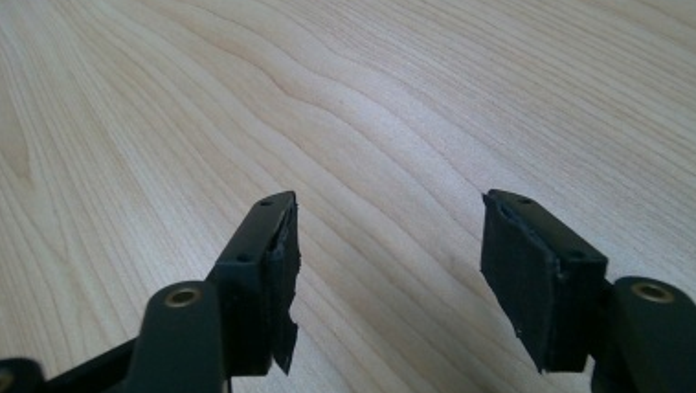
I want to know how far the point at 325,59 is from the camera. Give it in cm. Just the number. 16.7
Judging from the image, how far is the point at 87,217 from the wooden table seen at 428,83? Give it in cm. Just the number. 14.3
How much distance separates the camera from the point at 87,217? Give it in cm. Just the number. 15.8
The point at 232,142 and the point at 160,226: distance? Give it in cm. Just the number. 4.2
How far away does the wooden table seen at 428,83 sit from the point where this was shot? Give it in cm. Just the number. 15.2
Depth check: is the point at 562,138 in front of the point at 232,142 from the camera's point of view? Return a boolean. true
